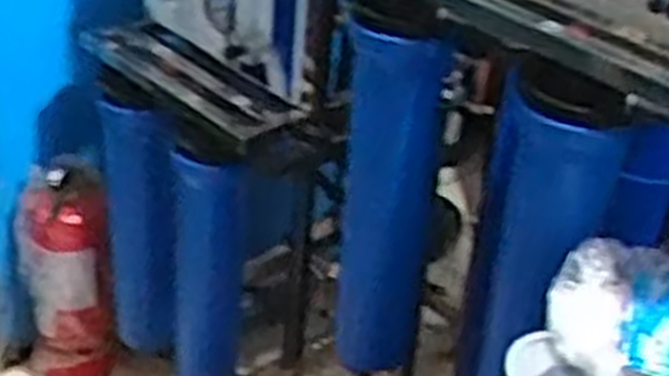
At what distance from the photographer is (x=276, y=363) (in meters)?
2.034

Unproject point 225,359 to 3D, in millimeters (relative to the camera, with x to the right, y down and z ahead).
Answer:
(-207, 326, 2003)

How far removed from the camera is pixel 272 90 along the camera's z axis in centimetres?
156.5

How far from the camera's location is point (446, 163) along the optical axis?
2.107 meters

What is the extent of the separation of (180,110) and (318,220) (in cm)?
67.5

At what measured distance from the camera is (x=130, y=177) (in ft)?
6.063

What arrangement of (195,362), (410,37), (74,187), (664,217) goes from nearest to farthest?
(410,37) → (664,217) → (74,187) → (195,362)

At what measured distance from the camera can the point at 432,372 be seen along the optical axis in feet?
6.810

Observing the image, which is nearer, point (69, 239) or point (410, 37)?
point (410, 37)

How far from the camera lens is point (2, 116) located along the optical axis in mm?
1753

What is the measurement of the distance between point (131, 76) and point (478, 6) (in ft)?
2.158

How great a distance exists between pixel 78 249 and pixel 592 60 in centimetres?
108.5

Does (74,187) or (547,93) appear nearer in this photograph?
(547,93)

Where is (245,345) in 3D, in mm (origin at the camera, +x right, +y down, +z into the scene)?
(-169, 299, 2006)

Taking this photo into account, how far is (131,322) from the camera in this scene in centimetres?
194.4

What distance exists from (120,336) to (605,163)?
1.109 metres

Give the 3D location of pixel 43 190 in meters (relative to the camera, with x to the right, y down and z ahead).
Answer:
(-0.489, 0.004, 1.774)

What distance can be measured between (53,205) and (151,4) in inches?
15.37

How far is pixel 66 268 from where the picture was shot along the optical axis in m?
1.856

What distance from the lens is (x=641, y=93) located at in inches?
39.87

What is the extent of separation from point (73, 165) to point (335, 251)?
1.739 ft

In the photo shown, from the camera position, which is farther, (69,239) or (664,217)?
(69,239)

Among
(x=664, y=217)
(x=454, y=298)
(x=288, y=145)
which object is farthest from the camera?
(x=454, y=298)
